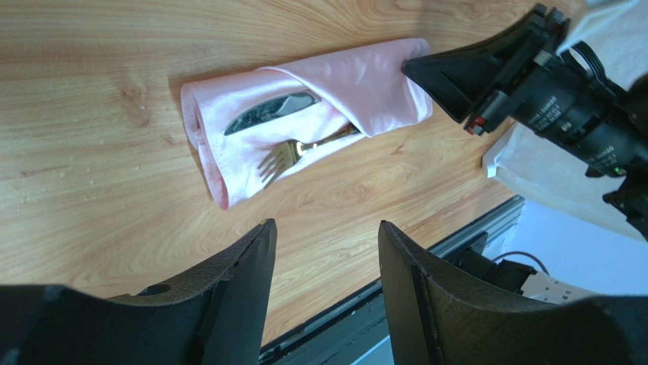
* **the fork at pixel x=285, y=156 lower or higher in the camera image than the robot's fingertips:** Higher.
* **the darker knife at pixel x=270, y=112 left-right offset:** 43 millimetres to the left.
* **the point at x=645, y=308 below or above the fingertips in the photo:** Below.
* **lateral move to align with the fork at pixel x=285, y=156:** 36 millimetres to the left.
